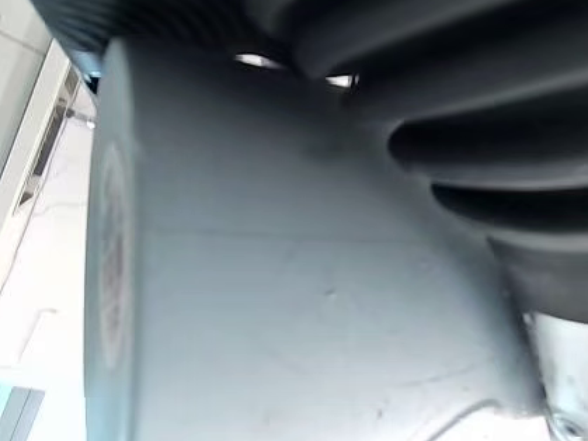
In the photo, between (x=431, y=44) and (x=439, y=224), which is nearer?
(x=431, y=44)

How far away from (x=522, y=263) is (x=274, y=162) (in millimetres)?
43

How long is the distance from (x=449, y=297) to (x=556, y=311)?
0.68 inches

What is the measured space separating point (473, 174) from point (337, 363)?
0.034 metres

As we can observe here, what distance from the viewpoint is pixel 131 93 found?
0.063m

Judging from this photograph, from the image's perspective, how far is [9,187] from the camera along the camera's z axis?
1060 millimetres

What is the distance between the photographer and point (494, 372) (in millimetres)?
76

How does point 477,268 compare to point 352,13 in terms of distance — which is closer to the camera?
point 352,13

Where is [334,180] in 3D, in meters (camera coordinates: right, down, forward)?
(0.007, -0.006, 0.067)

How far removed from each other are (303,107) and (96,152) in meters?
0.044

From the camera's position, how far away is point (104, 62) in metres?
0.076

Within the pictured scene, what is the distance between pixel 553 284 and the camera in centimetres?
6.5

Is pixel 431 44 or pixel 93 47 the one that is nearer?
pixel 431 44

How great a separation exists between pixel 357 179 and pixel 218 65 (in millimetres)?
29

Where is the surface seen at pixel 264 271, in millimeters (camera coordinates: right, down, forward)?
(-4, 7, 61)

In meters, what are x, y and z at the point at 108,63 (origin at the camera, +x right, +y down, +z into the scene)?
(-0.030, -0.026, 0.073)

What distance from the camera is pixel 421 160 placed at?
0.062 meters

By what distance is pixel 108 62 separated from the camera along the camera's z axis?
73mm

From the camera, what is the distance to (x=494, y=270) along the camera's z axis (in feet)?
0.249

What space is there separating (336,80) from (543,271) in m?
0.047

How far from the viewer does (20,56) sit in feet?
3.390
